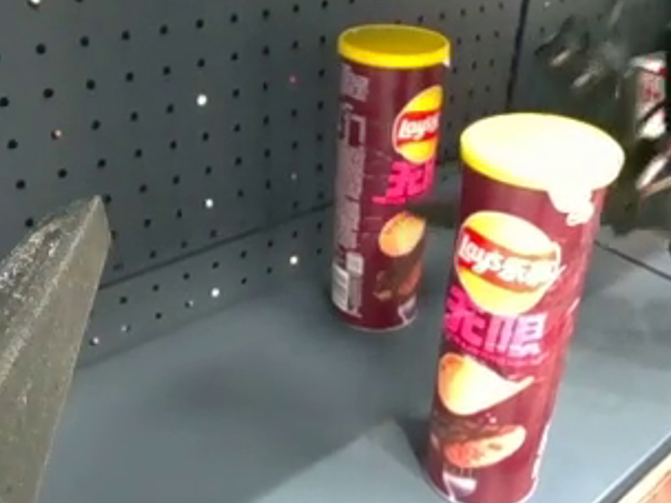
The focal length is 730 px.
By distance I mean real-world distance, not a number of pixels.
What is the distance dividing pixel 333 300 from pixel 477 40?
0.959ft

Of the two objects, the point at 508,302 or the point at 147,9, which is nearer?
the point at 508,302

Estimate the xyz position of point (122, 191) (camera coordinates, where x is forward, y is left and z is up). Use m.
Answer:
(0.497, 0.146, 0.041)

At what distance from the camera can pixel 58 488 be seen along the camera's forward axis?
42.8 cm

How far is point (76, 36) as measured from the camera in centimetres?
44.1

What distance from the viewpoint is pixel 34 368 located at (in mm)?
94

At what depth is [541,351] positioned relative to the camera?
14.36 inches

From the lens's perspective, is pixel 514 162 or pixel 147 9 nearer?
pixel 514 162

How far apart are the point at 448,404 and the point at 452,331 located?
45 millimetres

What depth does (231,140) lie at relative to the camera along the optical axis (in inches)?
21.24

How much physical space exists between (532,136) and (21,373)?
306 millimetres

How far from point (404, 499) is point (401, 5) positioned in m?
0.40

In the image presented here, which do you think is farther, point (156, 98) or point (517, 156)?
point (156, 98)

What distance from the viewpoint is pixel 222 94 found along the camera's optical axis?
523mm

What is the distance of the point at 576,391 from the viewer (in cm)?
50.4

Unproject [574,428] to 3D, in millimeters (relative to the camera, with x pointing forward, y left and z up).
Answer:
(469, -157, -116)

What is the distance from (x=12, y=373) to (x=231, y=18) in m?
0.46

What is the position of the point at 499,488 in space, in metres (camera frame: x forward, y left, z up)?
(0.398, -0.091, -0.132)

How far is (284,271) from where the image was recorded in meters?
0.61

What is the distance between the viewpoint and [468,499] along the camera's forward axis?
1.332 ft

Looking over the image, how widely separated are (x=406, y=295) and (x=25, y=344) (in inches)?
19.37

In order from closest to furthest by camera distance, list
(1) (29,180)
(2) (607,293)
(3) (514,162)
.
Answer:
(3) (514,162), (1) (29,180), (2) (607,293)

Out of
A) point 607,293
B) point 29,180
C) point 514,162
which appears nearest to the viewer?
point 514,162
